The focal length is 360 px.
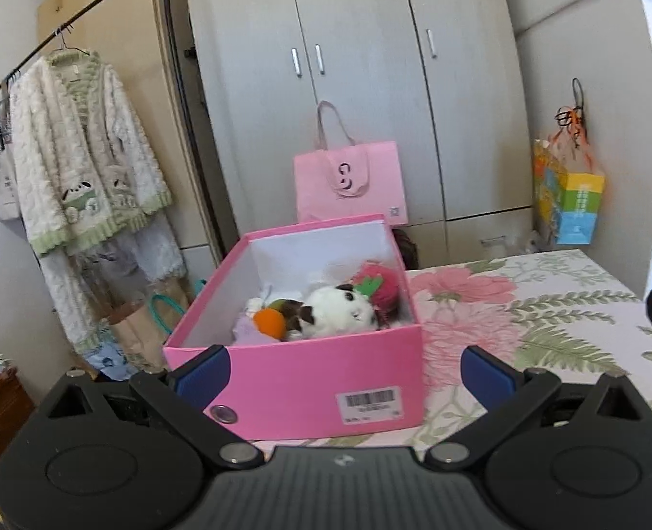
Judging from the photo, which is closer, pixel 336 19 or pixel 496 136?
pixel 336 19

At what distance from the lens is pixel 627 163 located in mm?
554

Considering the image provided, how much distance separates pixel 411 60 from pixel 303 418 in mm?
1075

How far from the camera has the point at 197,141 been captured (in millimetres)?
1172

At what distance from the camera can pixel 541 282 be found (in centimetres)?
44.7

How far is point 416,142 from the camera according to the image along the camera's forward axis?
3.554 feet

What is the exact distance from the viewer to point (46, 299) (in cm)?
127.7

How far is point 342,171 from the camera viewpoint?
1038 mm

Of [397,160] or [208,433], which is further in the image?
[397,160]

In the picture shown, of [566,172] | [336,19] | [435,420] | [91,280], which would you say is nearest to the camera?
[435,420]

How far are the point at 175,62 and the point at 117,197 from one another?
0.486 meters

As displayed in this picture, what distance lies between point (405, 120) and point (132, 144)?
0.922m

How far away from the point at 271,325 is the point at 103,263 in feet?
4.492

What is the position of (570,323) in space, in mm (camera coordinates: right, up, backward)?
(290, -70, -352)

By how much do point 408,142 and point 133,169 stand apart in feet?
3.068

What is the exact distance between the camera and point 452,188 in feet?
3.728

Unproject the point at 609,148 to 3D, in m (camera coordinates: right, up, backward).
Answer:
(0.660, 0.274, -0.614)

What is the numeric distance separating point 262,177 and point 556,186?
2.901 feet

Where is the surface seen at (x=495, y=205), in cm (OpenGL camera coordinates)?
(59.5, 21.1, -115.4)

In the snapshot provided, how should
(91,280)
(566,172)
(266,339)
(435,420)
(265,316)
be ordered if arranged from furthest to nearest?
(91,280) → (566,172) → (265,316) → (266,339) → (435,420)

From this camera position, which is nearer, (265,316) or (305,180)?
(265,316)

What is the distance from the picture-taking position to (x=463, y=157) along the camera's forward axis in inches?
43.06

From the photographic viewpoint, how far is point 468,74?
98.0 centimetres
